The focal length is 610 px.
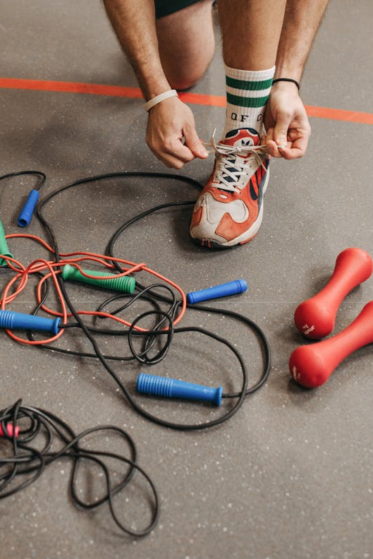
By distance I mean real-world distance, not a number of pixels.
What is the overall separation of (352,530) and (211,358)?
0.31m

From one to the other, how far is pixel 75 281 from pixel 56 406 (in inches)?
9.9

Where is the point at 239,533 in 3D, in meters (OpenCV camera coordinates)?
(0.07, 0.32, 0.79)

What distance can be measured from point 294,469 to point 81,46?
52.1 inches

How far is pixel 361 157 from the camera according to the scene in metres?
1.37

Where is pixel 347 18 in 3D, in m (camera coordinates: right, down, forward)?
(0.50, -0.80, 1.84)

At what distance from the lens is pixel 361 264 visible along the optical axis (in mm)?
1042

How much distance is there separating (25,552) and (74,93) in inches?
43.8

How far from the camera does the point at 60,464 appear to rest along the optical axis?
0.84 meters

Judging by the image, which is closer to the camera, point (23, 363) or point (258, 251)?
point (23, 363)

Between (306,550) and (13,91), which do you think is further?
(13,91)

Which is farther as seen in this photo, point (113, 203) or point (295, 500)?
point (113, 203)

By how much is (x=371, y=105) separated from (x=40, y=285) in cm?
97

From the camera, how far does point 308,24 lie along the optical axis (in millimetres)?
1207

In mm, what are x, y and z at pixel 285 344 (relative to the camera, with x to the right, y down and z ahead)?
(160, 103, 994)

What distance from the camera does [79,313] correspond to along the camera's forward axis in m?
1.01

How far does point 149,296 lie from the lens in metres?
1.05

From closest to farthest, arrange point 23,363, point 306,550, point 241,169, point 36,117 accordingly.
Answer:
point 306,550 < point 23,363 < point 241,169 < point 36,117

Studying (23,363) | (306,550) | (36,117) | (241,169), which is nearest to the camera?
(306,550)

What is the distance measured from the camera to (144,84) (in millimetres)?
1128

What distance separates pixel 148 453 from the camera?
85cm

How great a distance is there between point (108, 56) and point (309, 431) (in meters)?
1.20

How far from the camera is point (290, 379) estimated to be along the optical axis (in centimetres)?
95
